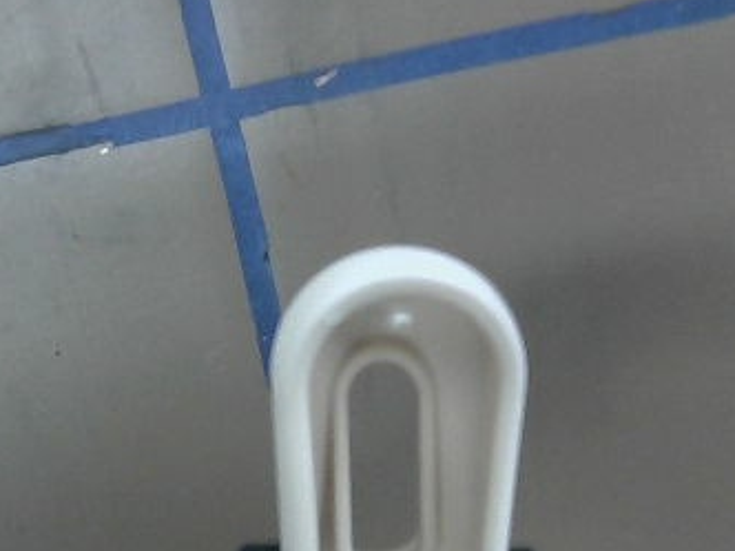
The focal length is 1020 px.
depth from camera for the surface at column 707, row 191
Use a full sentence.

The distance between the lens and the surface at column 707, row 191 is 344 mm.

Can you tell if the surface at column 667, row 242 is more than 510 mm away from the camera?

No

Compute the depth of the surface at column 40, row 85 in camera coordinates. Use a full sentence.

The surface at column 40, row 85 sits 336 mm from the camera.

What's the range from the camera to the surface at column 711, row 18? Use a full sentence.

Measured from the camera, the surface at column 711, row 18 is 342 mm away.

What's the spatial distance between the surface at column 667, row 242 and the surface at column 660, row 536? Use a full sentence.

Taking depth into account, the surface at column 667, row 242 and the surface at column 660, row 536 are 103 mm apart.

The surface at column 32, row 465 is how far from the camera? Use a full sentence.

Relative to the camera, the surface at column 32, row 465 sits at a depth of 355 mm.

